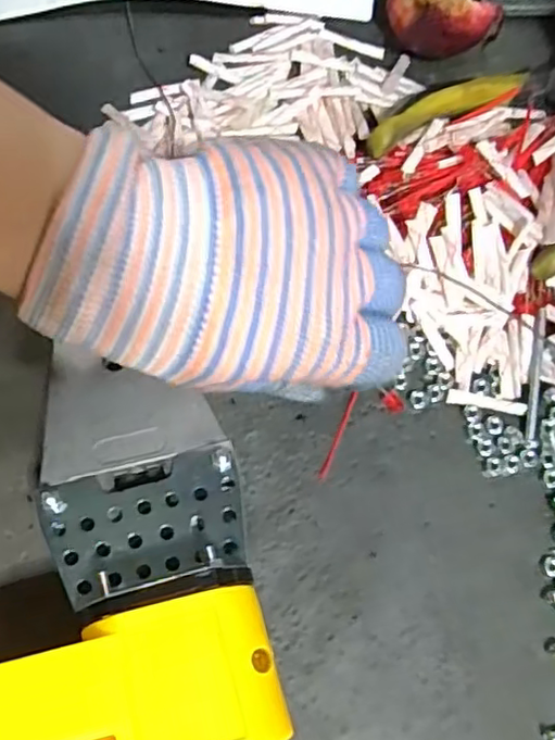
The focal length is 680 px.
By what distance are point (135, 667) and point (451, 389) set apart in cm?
16.4

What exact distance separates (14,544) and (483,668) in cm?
18.2

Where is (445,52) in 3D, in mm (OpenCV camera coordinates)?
(77, -146, 335)

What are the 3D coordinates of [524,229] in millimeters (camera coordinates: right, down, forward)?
(100, -56, 292)

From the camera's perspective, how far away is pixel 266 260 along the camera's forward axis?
7.76 inches

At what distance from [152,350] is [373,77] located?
19.4cm

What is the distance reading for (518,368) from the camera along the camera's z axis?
0.286m

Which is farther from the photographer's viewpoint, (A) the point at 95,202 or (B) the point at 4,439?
(B) the point at 4,439

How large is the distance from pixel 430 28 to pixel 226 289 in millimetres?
192

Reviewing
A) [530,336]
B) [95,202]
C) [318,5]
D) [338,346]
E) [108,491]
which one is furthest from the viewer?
[318,5]

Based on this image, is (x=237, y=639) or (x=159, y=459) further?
(x=159, y=459)

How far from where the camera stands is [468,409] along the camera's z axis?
28.1 centimetres

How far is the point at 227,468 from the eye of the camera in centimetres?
23.4

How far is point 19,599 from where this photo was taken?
0.766 feet

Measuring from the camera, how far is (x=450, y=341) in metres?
0.286

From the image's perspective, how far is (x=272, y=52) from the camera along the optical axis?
1.061 feet

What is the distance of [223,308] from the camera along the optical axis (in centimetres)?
19.5

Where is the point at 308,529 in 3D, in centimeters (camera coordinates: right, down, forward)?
(1.2, 6.2, 25.9)

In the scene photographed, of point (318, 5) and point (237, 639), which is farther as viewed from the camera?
point (318, 5)

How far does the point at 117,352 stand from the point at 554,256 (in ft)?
0.600

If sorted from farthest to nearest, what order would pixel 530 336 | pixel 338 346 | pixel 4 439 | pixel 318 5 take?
pixel 318 5, pixel 530 336, pixel 4 439, pixel 338 346

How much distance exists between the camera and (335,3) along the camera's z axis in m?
0.330

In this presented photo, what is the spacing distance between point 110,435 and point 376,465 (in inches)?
4.14
